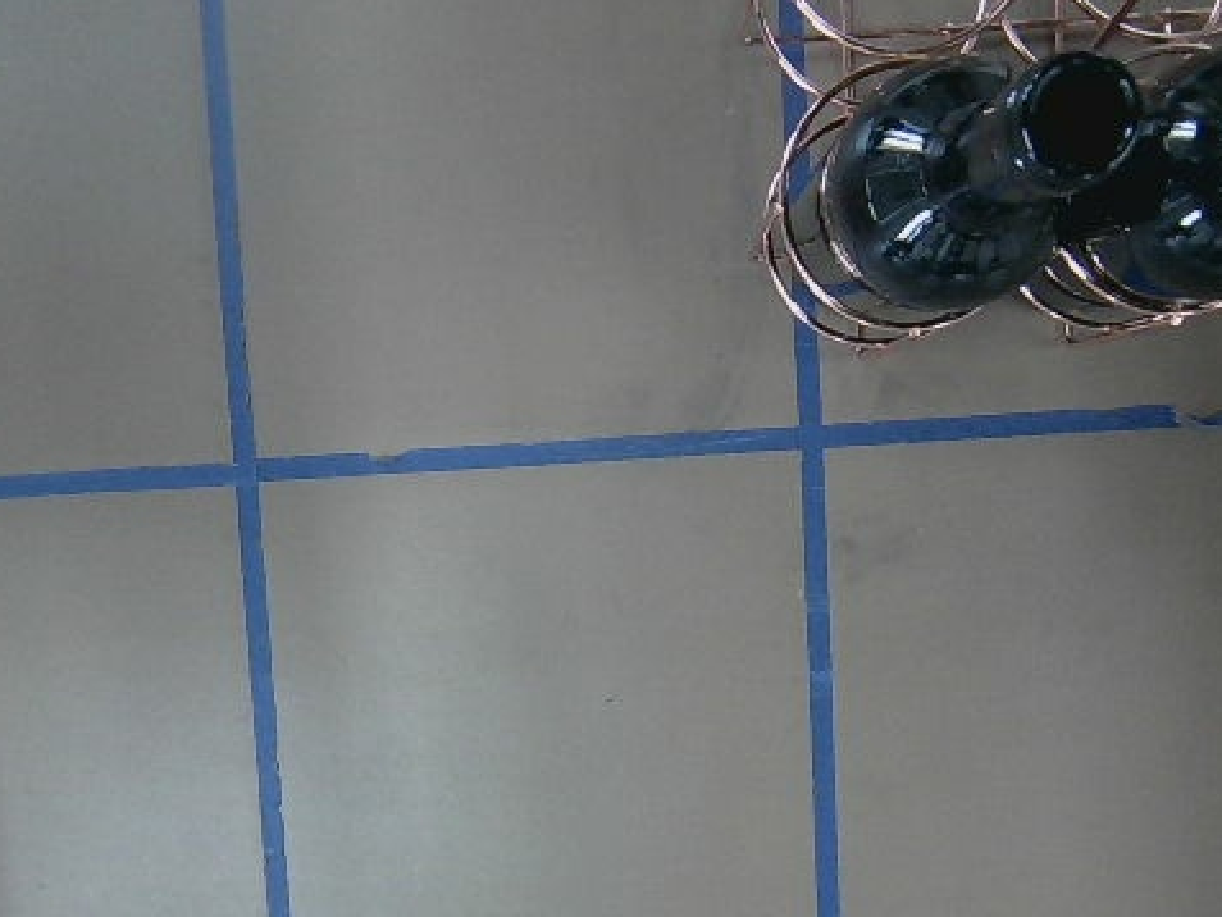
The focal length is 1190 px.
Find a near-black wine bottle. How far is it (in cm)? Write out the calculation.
Position in the image: (926, 211)
Edges: (870, 100), (1054, 234)
Apparent size = sqrt((1054 - 870)**2 + (234 - 100)**2) = 228 px
True size ~ 6.5 cm
Distance from the camera = focal length * true size / apparent size = 1190 * 6.5 / 228 = 33.9 cm
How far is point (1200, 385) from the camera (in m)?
0.50
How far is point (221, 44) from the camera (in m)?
0.50
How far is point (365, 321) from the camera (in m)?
0.51
